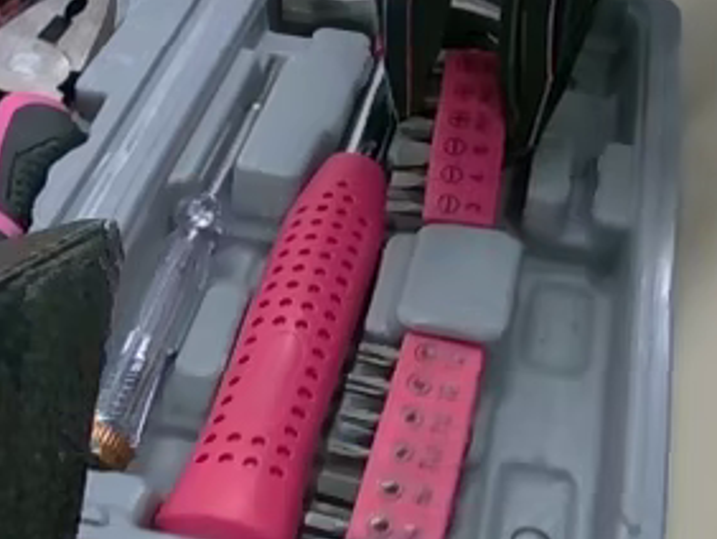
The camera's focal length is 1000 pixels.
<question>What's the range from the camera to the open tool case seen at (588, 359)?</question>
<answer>0.202 metres</answer>
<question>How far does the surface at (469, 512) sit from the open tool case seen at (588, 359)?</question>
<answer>0.043 metres</answer>
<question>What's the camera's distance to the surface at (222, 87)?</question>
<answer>0.253 metres</answer>
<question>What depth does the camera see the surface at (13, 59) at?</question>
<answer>0.254 metres</answer>
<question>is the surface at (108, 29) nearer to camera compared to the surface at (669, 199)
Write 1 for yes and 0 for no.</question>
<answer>0</answer>
